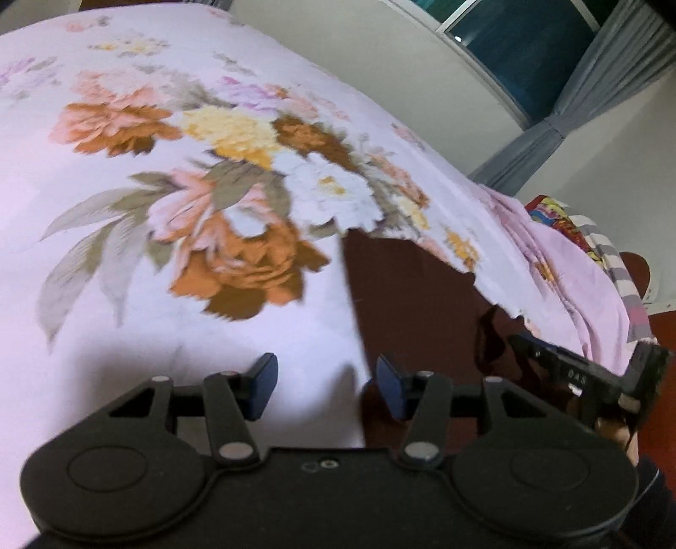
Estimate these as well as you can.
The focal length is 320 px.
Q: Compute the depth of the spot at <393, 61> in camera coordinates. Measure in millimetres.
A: I'd estimate 1277 millimetres.
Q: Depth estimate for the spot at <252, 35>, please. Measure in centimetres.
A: About 60.0 centimetres from the camera.
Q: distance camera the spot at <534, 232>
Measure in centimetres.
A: Its depth is about 81.6 centimetres.
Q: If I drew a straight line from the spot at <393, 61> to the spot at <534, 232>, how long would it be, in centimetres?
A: My estimate is 112.5 centimetres.
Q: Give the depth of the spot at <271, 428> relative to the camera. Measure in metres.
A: About 0.141 metres from the camera.
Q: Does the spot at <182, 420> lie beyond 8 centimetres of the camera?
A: Yes
